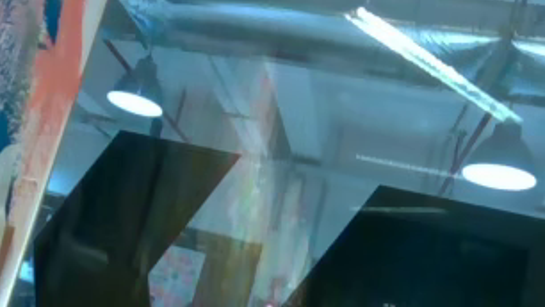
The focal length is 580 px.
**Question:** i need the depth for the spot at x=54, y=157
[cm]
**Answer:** 89.2 cm

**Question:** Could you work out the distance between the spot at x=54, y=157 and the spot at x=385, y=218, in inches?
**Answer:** 20.2 in

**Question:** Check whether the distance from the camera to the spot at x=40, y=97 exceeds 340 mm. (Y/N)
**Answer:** Y

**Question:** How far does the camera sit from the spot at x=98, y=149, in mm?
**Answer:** 882 mm

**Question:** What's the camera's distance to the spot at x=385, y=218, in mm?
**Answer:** 813 mm

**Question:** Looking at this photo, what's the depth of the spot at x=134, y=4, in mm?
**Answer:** 931 mm

